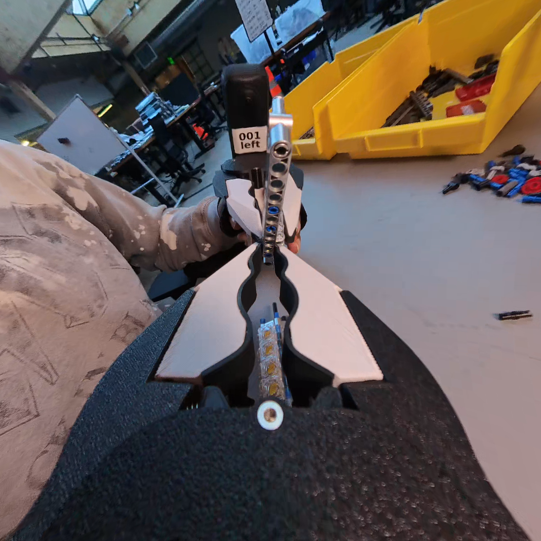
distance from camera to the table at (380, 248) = 10.1 inches
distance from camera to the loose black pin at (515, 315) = 6.2 inches
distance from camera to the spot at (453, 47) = 15.9 inches
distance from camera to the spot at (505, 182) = 9.0 inches
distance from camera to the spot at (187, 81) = 187.8 inches
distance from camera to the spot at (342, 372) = 2.6 inches
